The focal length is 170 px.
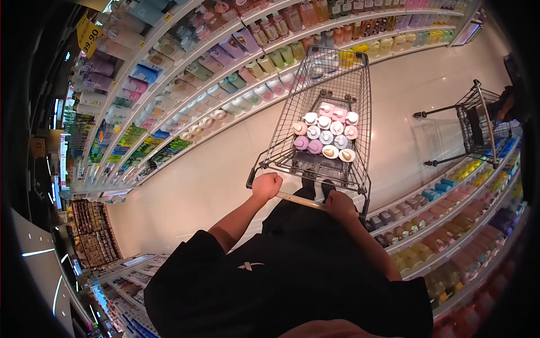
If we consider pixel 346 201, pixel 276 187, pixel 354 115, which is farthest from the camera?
pixel 354 115

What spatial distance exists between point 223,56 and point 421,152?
2.025m

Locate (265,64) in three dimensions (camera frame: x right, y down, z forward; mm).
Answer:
(-46, -729, 1153)

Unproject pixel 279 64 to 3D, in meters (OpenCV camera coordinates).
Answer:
(0.061, -0.776, 1.226)

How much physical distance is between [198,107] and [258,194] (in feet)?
3.656

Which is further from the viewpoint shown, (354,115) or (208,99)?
(208,99)

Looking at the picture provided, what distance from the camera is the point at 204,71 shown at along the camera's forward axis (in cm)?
97.7

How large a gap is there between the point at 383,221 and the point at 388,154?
71.5 centimetres

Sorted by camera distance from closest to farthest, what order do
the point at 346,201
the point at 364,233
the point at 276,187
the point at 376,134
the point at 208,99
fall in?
the point at 364,233, the point at 346,201, the point at 276,187, the point at 208,99, the point at 376,134

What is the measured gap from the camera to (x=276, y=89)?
1519mm

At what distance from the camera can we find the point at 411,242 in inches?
27.50

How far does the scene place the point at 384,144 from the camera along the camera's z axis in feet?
5.020

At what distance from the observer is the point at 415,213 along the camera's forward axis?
0.981m

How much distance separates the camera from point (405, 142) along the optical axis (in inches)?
54.43

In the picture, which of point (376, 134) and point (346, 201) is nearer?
point (346, 201)

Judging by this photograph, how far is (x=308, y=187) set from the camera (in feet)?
5.486

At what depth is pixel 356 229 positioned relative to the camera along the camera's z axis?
487mm

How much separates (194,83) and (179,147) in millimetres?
1264

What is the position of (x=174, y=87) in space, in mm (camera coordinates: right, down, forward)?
(-679, -522, 989)

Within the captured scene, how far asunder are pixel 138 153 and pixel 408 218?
2943 millimetres

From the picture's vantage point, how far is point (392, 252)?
0.731 meters

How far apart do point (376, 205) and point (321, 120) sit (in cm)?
116.6

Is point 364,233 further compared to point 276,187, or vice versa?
point 276,187
